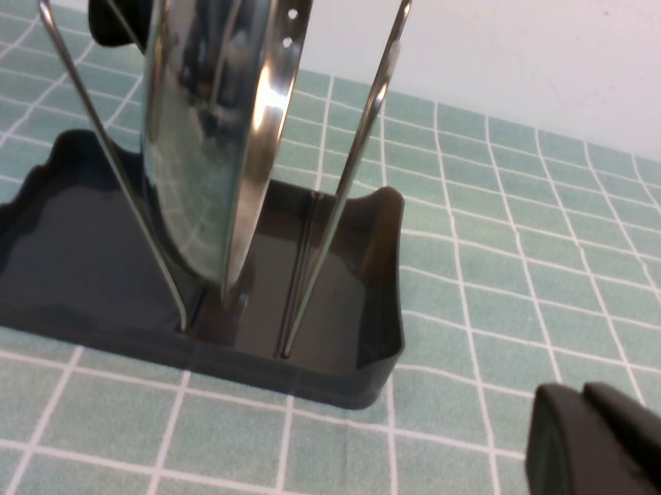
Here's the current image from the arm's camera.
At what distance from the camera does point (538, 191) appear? 513 mm
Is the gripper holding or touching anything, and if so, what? The gripper doesn't appear to be holding anything, as only a dark blurry part at the lower right is visible.
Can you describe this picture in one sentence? A shiny, round, lid-like object stands upright between metal rods in a black tray on a pale green surface with a white grid pattern, with a dark blurry shape in the lower right corner.
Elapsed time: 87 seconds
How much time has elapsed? 87 seconds
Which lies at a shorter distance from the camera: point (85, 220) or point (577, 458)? Point (577, 458)
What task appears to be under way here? It looks like a pot lid is being placed in or taken out of a holder.
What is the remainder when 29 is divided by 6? 5
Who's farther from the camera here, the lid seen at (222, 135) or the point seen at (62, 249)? The point seen at (62, 249)
